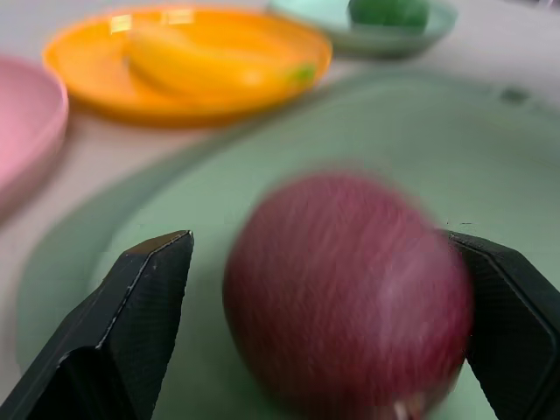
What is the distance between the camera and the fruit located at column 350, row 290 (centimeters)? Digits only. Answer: 6.4
